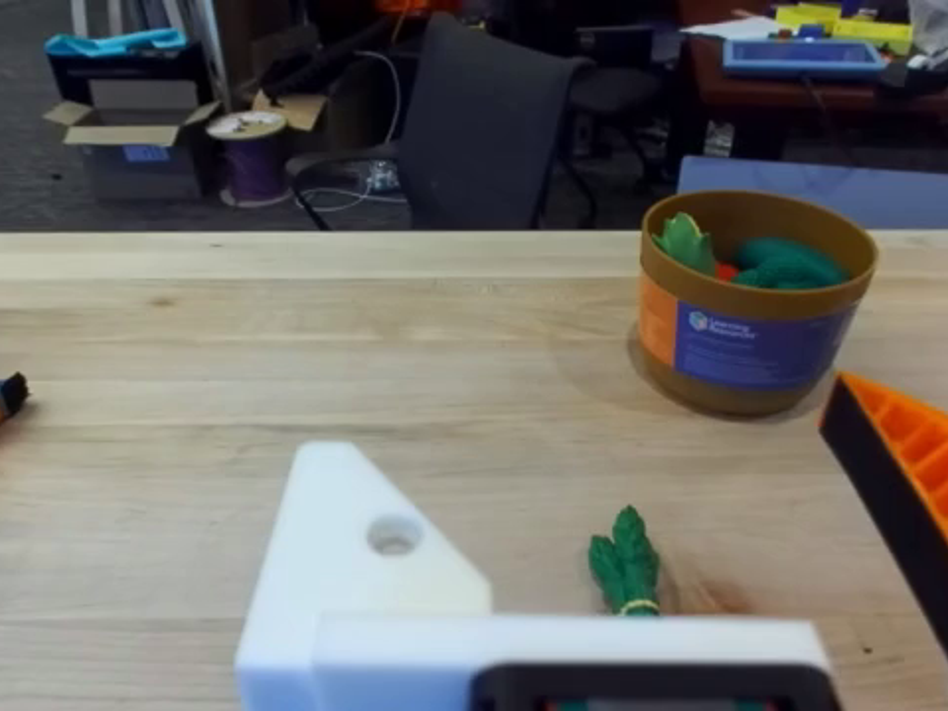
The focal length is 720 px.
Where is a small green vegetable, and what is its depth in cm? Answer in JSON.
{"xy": [625, 563], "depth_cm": 33.3}
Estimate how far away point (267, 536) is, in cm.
37.5
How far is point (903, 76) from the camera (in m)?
1.335
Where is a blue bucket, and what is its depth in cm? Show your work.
Location: (753, 315)
Opposite edges: (639, 294), (853, 312)
Size in the image = √((853 − 639)² + (312 − 294)²) = 215 px
True size ≈ 12.0 cm
Distance from the camera = focal length × true size ÷ size in the image = 720 × 12.0 ÷ 215 = 40.2 cm
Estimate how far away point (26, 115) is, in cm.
377.0
